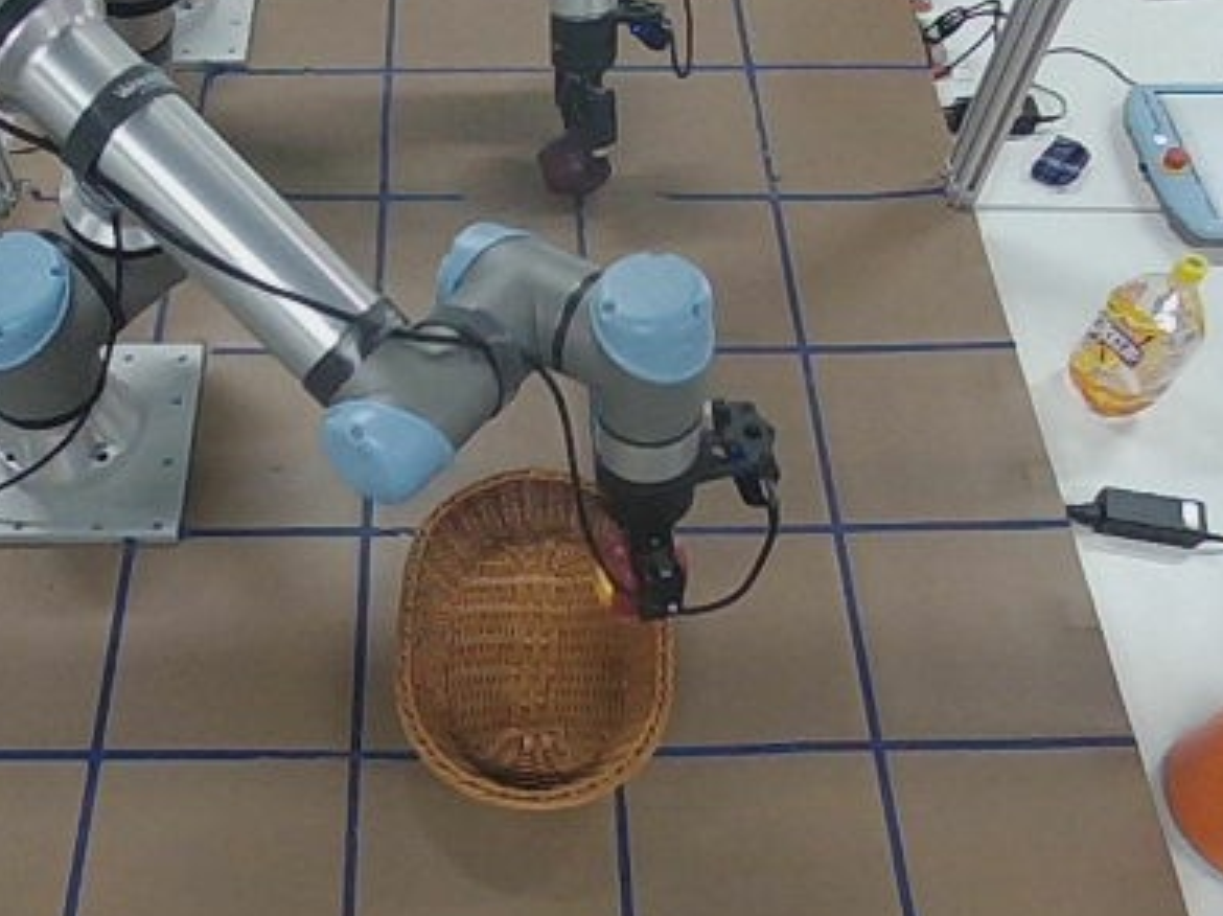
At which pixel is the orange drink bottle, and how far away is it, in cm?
(1146, 330), 124.6 cm
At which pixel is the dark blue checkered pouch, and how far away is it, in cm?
(1061, 161), 152.2 cm
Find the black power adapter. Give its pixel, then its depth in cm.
(1171, 519), 124.8 cm
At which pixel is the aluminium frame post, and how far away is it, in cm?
(1017, 83), 126.2 cm
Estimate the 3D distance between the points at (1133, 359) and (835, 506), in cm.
40.3
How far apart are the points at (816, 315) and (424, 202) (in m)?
0.490
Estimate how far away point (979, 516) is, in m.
1.182
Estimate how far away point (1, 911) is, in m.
0.993
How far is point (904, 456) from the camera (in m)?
1.223
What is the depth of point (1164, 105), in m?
1.561
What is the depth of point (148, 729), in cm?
107.9
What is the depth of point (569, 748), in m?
1.047
